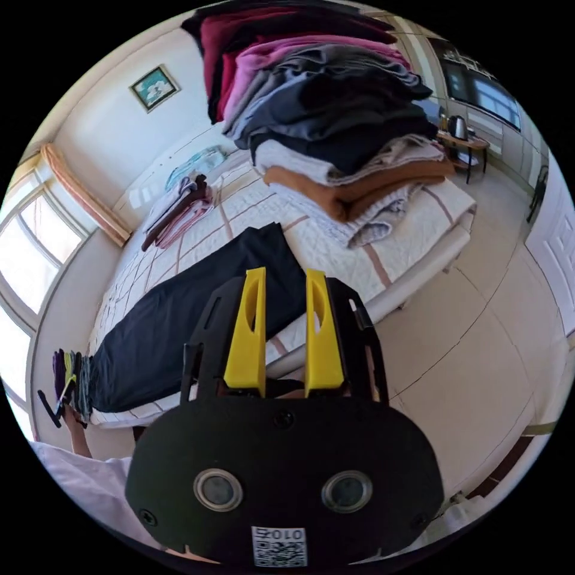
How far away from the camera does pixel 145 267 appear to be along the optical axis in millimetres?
590

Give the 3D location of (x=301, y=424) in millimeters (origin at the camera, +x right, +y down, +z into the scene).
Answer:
(4, 40, 43)

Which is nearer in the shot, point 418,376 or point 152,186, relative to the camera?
point 418,376

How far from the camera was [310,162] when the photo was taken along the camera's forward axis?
0.542ft

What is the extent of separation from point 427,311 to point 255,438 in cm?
95.1

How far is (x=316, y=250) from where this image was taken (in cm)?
25.0

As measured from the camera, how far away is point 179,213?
0.50 metres

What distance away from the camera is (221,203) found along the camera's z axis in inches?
21.10

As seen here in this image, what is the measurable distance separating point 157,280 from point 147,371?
0.30 metres

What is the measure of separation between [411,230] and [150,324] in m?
0.59

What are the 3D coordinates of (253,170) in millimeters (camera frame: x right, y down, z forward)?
(-154, -557, 628)

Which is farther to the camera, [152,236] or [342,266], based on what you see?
[152,236]

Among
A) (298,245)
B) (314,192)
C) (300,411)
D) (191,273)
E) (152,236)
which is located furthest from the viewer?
(152,236)

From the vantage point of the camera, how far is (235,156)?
3.836 feet

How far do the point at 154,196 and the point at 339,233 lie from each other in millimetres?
2506

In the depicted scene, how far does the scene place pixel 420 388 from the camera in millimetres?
527

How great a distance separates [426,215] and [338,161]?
196mm

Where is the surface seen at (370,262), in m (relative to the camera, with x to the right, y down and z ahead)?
(0.124, -0.048, 0.229)

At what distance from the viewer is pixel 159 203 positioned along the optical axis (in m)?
0.51

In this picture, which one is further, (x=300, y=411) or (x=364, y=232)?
(x=364, y=232)

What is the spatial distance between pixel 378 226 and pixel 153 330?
50.2cm

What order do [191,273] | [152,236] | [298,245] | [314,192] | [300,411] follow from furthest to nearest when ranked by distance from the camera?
1. [152,236]
2. [191,273]
3. [298,245]
4. [314,192]
5. [300,411]

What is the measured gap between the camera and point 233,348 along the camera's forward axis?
0.07 metres
